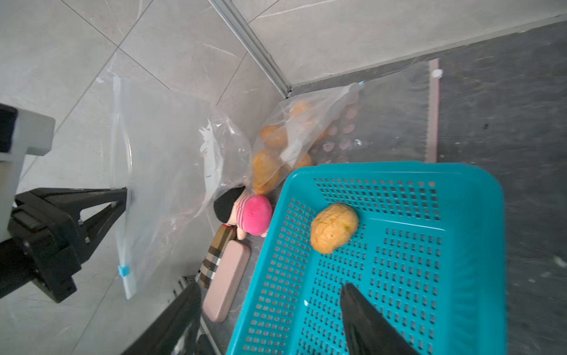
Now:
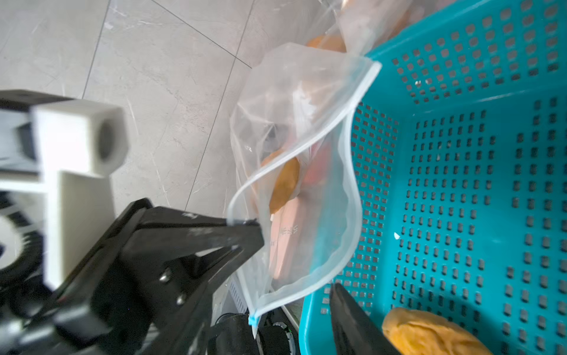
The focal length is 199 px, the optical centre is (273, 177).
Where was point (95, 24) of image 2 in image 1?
[88, 77]
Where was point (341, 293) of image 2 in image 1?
on the gripper
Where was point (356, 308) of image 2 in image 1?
on the gripper
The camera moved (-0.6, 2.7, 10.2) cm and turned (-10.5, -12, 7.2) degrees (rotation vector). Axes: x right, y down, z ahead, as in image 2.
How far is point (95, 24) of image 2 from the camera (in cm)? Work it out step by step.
Same point in image 1: (88, 77)
Lens distortion: small, but non-square pixels can throw off triangulation
Depth ~ 37.8 cm
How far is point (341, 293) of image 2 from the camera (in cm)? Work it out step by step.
Same point in image 1: it moves with the camera, so can't triangulate
Depth ~ 8.3 cm
